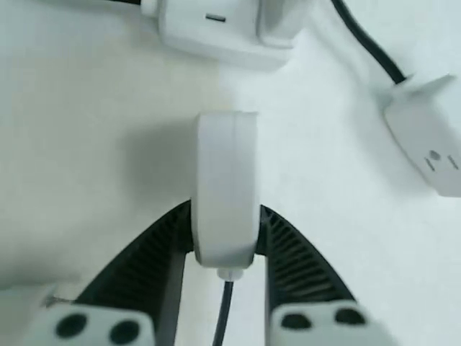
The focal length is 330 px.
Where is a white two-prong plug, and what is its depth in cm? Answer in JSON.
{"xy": [426, 132], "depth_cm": 13.5}
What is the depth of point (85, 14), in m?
0.125
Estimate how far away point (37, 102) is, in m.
0.124
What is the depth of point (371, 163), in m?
0.145
